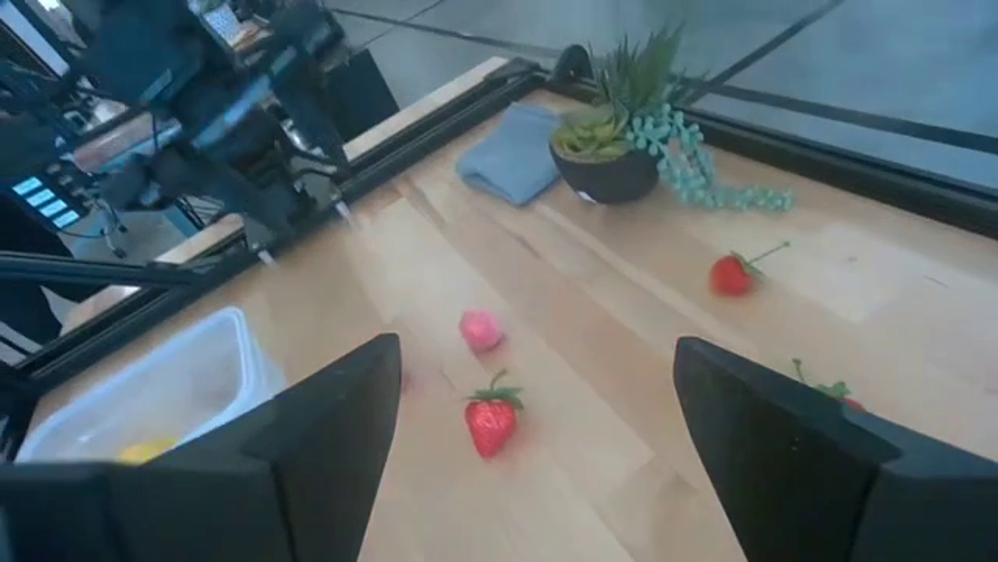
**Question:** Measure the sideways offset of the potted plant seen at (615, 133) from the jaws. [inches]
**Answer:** right: 3.3

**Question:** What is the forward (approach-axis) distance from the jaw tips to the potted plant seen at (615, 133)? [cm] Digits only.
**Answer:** 33.1

